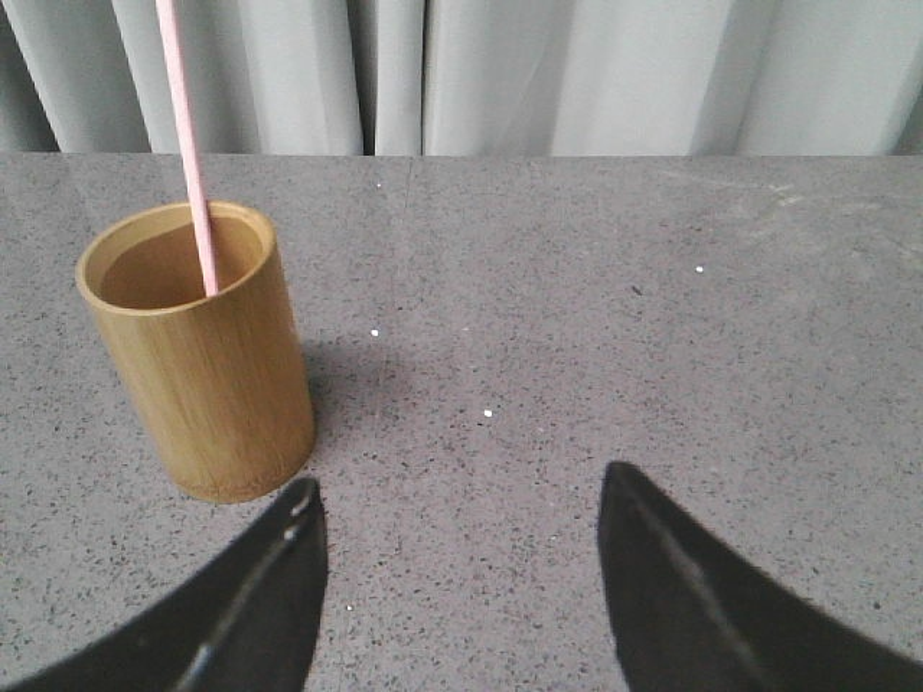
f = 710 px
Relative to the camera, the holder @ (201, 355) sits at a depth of 29 cm.
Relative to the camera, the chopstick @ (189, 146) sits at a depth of 32 cm.
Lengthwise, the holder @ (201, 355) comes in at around 14 cm.
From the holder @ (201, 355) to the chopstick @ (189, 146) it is 10 cm.
